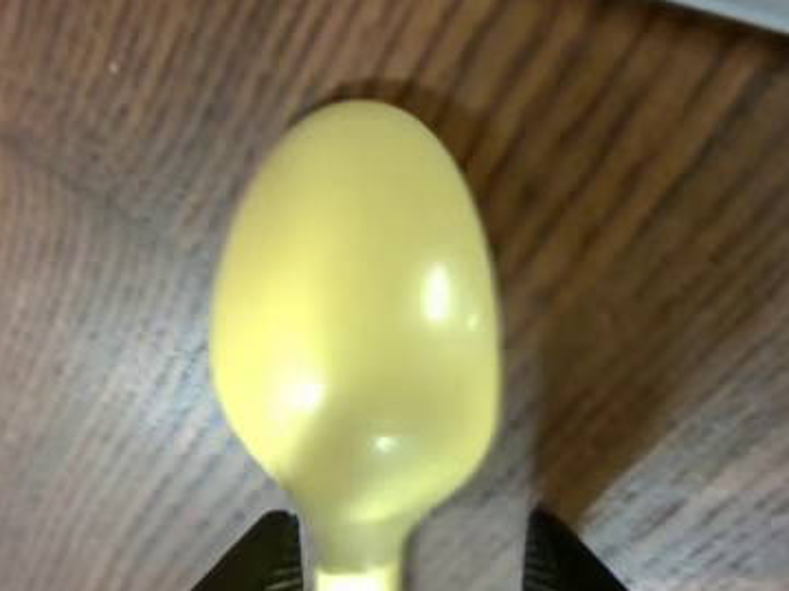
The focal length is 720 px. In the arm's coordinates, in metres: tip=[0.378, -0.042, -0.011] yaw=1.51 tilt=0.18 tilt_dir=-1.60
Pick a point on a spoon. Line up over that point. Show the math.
Spoon: pixel (357, 357)
Going straight down, the gripper lands at: (417, 523)
Gap right in the image ≈ -0.005 m
Gap up in the image ≈ 0.034 m
Image right, in the arm's axes = (cos(yaw), sin(yaw)) = (cos(1.51), sin(1.51)) = (0.061, 0.998)
Image up, in the arm's axes = (-sin(yaw), cos(yaw)) = (-0.998, 0.061)
Move = gap right * image right + gap up * image up = -0.005 * (0.061, 0.998) + 0.034 * (-0.998, 0.061) = (-0.034, -0.003) m
Target = tip + move = (0.378, -0.042) + (-0.034, -0.003) = (0.344, -0.045) m
Distance to move = sqrt((-0.034)^2 + (-0.003)^2) = 0.034 m
Lined up to begin with (within 0.02 m)? 0.034 >= 0.02, so no
